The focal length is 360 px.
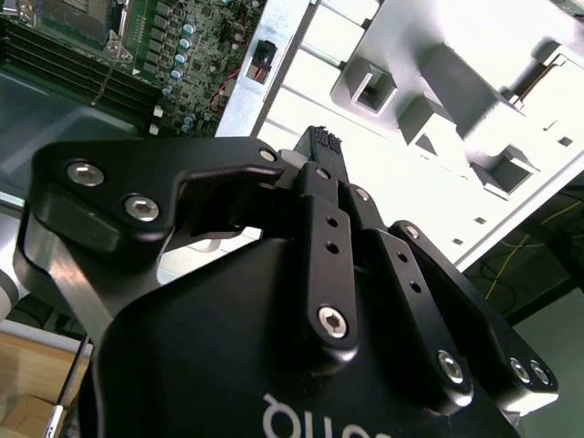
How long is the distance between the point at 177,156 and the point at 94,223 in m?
0.032

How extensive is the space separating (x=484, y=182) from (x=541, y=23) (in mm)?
142

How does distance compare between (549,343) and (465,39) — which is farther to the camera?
(549,343)

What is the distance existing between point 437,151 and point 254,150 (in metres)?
0.310

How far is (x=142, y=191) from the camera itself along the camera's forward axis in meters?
0.079

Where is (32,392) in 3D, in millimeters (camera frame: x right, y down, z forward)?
(-788, 536, 1093)

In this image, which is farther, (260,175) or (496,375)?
(260,175)

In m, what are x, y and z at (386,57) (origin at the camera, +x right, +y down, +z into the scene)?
(0.086, -0.143, 0.322)

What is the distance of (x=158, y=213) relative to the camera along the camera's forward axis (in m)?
0.076

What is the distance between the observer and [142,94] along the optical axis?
0.338m

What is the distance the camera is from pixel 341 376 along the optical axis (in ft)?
0.231

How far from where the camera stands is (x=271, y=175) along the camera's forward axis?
0.116 m

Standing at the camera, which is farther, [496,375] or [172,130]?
[172,130]

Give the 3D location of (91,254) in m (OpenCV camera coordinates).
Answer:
(-0.040, 0.007, 0.073)

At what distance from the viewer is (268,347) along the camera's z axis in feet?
0.222

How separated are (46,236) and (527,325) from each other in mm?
2150

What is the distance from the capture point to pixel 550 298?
1.663 m

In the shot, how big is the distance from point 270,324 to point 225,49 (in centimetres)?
29.5

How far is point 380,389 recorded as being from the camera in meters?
0.072

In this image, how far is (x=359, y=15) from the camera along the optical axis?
0.305 meters

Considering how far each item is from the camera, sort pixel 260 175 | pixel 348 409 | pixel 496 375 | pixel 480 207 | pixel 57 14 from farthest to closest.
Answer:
pixel 480 207 → pixel 57 14 → pixel 260 175 → pixel 496 375 → pixel 348 409

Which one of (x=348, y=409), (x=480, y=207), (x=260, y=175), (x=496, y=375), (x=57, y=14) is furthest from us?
(x=480, y=207)
